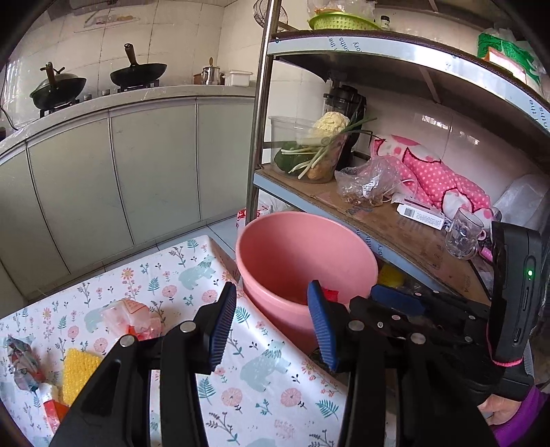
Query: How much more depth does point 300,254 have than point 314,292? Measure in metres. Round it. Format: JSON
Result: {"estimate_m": 0.34}
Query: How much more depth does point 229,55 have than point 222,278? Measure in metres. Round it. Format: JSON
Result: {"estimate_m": 0.73}
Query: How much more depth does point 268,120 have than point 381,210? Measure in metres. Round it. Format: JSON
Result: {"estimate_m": 0.53}
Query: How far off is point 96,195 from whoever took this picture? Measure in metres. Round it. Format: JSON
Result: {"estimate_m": 0.65}
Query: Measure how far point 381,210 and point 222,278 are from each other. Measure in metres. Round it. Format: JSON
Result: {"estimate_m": 0.39}
